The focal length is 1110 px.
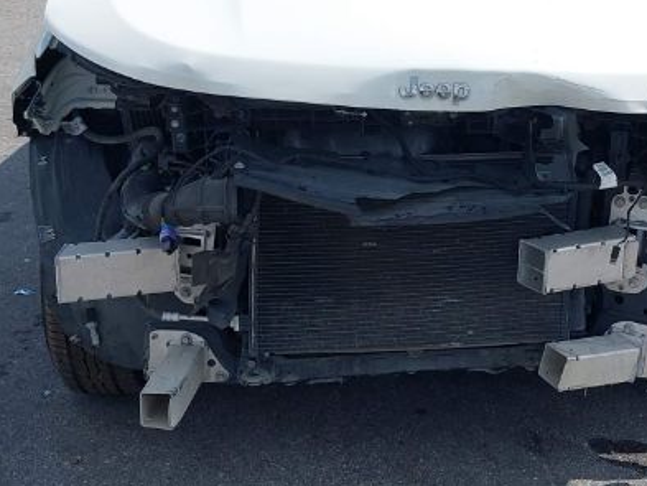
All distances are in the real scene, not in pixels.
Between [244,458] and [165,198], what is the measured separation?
0.90m

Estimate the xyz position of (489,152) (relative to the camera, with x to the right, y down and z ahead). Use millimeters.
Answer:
(449, -244, 2971)

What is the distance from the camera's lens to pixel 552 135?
2904mm

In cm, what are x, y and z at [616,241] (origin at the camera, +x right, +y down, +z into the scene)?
(76, 0, 286)

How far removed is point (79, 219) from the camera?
3.18m

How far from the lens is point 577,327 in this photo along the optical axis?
3.08 metres

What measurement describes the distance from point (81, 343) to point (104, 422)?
469 millimetres

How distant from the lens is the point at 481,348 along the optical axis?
10.1 ft

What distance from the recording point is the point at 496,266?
3.05 metres

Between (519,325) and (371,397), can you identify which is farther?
(371,397)

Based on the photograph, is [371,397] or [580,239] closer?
[580,239]

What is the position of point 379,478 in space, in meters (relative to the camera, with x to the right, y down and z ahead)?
(0.16, 0.68, 3.26)

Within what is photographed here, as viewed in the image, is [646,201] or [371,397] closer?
[646,201]

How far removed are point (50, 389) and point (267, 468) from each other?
0.90 m

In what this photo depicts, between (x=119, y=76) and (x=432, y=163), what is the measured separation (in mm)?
828

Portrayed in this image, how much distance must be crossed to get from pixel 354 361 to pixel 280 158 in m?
0.62

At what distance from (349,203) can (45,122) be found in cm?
98

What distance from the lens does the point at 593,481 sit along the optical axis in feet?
10.6

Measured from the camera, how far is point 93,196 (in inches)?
126

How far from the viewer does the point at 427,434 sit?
3.48 metres

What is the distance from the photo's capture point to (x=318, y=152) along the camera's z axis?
289 cm
